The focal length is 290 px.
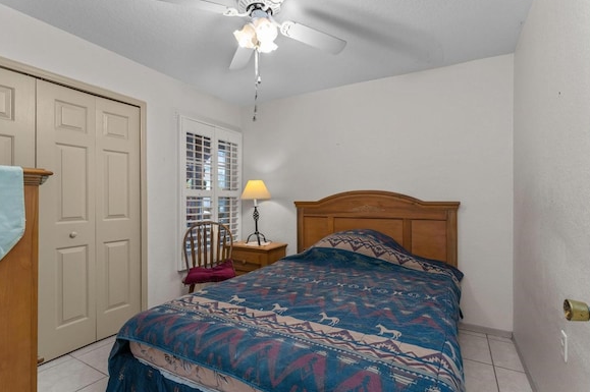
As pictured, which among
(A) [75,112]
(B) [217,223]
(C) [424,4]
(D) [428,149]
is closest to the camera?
(C) [424,4]

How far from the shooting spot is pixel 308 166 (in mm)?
3483

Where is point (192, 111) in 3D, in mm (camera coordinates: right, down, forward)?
(-1142, -940, 3309)

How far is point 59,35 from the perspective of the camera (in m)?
2.26

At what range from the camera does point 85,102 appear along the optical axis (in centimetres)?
242

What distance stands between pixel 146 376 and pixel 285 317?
738 millimetres

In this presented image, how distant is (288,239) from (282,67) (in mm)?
1934

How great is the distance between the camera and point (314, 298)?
69.9 inches

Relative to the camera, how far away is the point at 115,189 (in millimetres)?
2623

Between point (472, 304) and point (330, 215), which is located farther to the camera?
point (330, 215)

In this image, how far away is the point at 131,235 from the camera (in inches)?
108

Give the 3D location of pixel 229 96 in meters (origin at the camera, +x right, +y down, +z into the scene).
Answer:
(-0.79, -1.21, 3.60)

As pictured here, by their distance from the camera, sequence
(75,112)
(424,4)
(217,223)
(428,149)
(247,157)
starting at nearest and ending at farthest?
(424,4) < (75,112) < (428,149) < (217,223) < (247,157)

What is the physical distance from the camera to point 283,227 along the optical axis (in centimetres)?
363

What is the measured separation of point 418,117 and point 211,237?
8.30ft

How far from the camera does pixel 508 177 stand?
2451mm

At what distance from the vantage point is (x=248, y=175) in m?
3.94

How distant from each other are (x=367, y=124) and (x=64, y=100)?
267 cm

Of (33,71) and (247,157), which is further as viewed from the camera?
(247,157)

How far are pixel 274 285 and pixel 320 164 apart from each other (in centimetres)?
173

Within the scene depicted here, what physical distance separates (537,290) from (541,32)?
1506 millimetres

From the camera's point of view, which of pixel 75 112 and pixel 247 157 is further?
pixel 247 157

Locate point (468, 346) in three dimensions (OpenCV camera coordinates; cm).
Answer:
(140, 121, 228)
